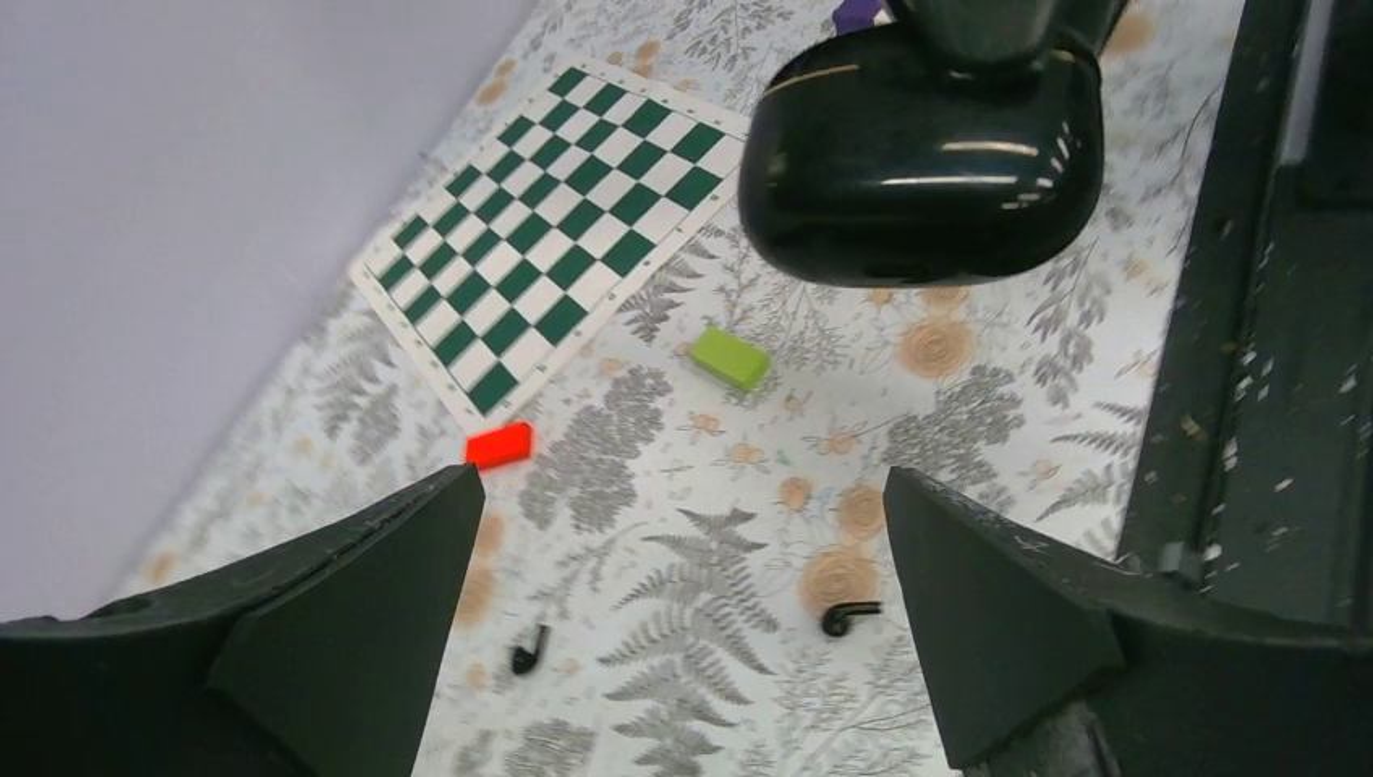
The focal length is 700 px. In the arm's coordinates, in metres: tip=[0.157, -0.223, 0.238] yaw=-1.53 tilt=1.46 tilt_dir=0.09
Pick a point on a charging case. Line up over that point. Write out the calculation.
Charging case: pixel (925, 154)
Spot straight below the gripper: (885, 679)
Error right in the image ~ 0.062 m
Error up in the image ~ 0.013 m
Image right, in the arm's axes = (cos(yaw), sin(yaw)) = (cos(-1.53), sin(-1.53)) = (0.041, -0.999)
Image up, in the arm's axes = (-sin(yaw), cos(yaw)) = (0.999, 0.041)
Move = error right * image right + error up * image up = 0.062 * (0.041, -0.999) + 0.013 * (0.999, 0.041) = (0.016, -0.061) m
Target = tip + move = (0.157, -0.223) + (0.016, -0.061) = (0.173, -0.284) m
Length of the move = sqrt(0.016**2 + (-0.061)**2) = 0.063 m
Lined up before moving (within 0.02 m)? 0.063 >= 0.02, so no
